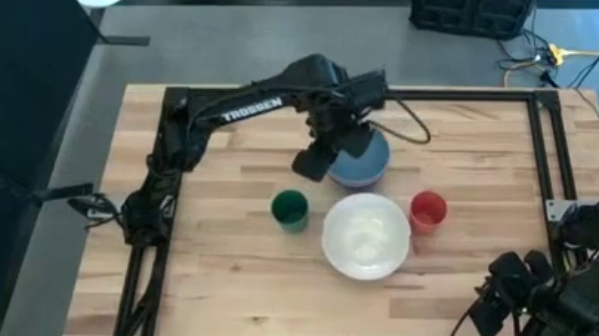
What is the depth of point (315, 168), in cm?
83.8
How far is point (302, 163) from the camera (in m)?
0.843
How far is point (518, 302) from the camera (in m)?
0.793
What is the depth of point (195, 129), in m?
0.700
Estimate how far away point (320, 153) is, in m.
0.857
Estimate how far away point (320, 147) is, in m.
0.862
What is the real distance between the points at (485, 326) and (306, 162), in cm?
41.7
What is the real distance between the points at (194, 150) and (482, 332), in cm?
56.1
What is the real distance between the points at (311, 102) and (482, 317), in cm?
45.5
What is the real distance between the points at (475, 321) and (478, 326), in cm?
0.9
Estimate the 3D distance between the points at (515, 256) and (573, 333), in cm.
15.3
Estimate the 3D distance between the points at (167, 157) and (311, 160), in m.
0.239
